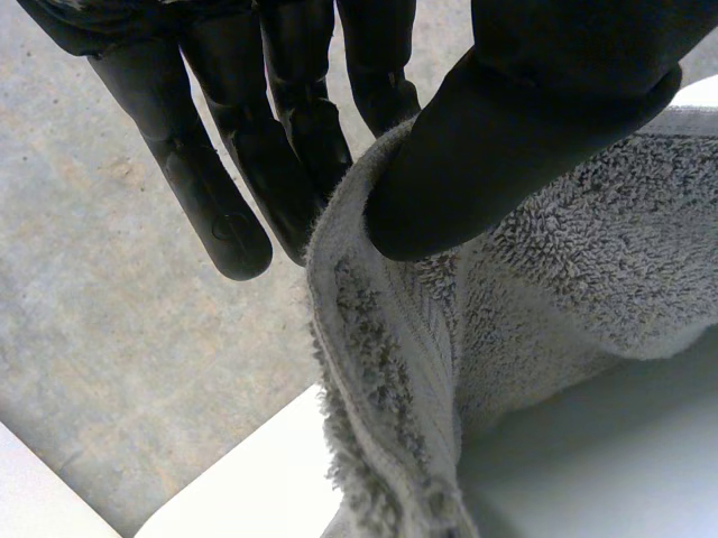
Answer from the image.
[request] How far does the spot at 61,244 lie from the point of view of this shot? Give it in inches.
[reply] 22.8 inches
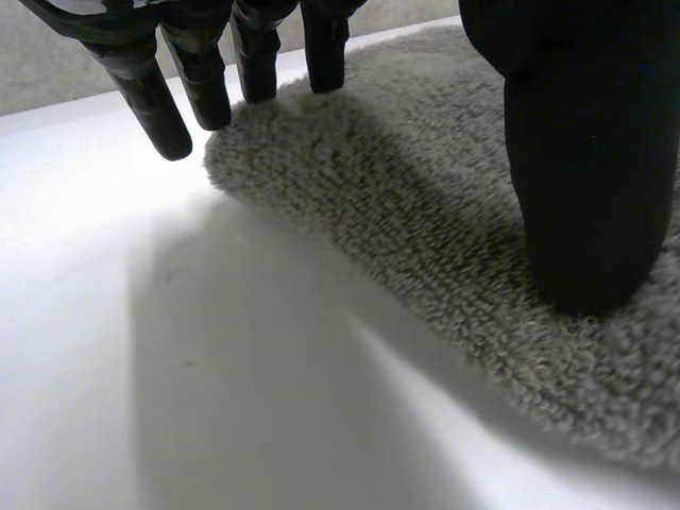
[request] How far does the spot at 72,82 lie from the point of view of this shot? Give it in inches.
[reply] 21.2 inches
